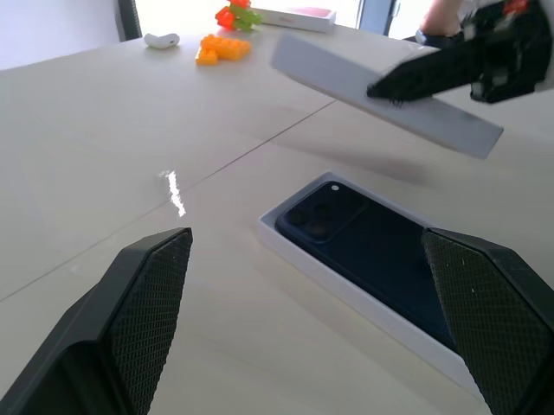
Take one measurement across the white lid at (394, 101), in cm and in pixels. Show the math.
Real size ≈ 18.7 cm
Edges: (275, 48), (493, 146)
Apparent size = √((493 - 275)² + (146 - 48)²) = 239 px
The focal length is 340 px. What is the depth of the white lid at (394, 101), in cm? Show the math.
Depth = focal length · real size / apparent size = 340 · 18.7 / 239 = 26.6 cm
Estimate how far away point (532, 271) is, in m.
0.068
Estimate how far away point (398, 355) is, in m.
0.197
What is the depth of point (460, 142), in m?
0.263
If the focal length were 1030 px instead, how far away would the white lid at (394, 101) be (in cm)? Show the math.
Depth = focal length · real size / apparent size = 1030 · 18.7 / 239 = 80.6 cm
